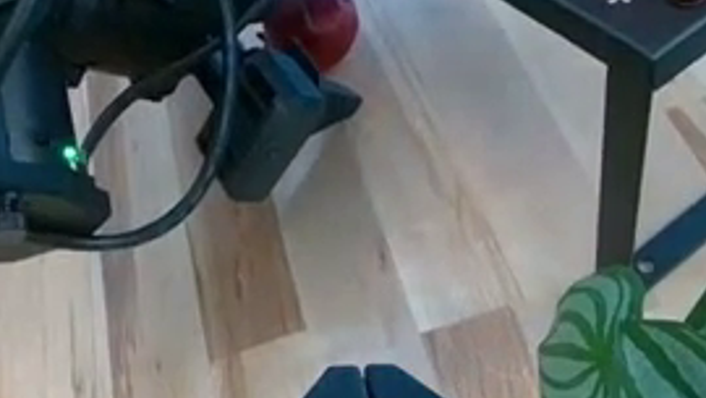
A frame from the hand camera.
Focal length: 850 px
> Need depth of the surface at column 299, row 158 from the camera.
[1] 0.237 m [2] 0.734 m [3] 0.135 m [4] 0.417 m
[4] 0.417 m
> In this picture, how far from the camera is the surface at column 605, row 43?
[1] 0.136 m [2] 0.414 m [3] 0.237 m [4] 0.723 m
[3] 0.237 m
> What is the distance between the camera and the surface at column 163, row 137?
[1] 0.117 m [2] 0.447 m [3] 0.286 m [4] 0.183 m
[2] 0.447 m
> Depth of the surface at column 440, row 108 from the viewer?
[1] 0.419 m [2] 0.298 m
[1] 0.419 m
> At what distance from the camera does the surface at column 84, row 339 appear?
[1] 0.220 m [2] 0.377 m
[2] 0.377 m
> 0.15 m: is the surface at column 647, row 268 farther than that from the camera?
[1] No [2] Yes
[2] Yes
